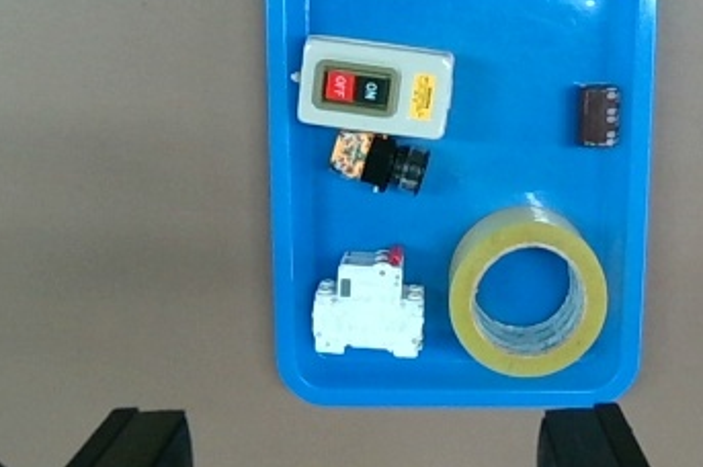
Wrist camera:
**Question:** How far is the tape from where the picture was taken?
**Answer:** Roughly 564 mm.

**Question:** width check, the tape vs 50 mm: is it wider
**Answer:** Yes.

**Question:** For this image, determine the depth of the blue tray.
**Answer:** Roughly 563 mm.

